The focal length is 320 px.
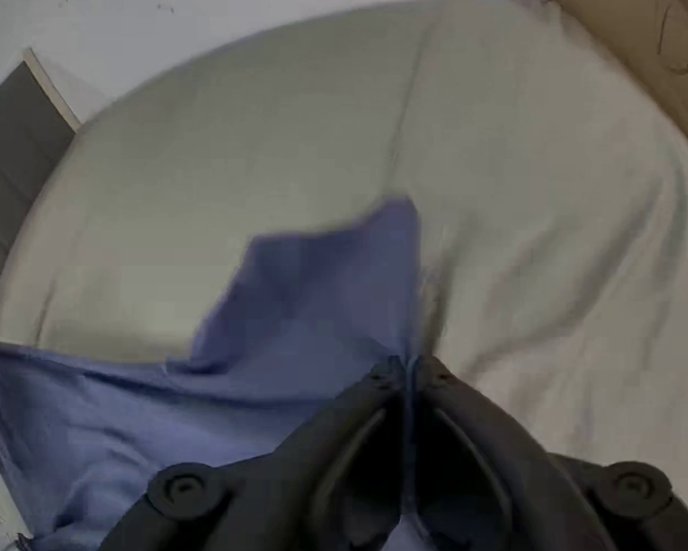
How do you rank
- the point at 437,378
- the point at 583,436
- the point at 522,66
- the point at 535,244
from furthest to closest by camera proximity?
the point at 522,66 → the point at 535,244 → the point at 583,436 → the point at 437,378

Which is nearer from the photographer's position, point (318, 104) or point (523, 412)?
point (523, 412)

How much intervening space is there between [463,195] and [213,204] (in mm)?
265

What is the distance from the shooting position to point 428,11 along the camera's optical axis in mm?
452

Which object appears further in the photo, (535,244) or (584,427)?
(535,244)

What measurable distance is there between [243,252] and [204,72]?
0.55 metres

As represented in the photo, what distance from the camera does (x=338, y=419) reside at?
7.8 cm

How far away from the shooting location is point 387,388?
0.300ft

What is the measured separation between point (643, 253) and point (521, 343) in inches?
5.36

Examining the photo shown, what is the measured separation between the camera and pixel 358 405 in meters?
0.08

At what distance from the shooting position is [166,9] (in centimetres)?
53.1

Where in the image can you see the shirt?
(230, 388)

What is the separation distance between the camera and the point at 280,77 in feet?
1.43

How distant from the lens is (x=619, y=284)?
0.577 feet

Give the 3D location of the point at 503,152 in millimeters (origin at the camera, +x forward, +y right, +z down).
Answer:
(257, 149, -116)

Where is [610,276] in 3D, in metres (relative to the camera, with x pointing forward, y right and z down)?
(0.181, 0.199, 0.008)

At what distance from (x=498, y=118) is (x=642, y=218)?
0.18 metres

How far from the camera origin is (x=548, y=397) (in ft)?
0.55
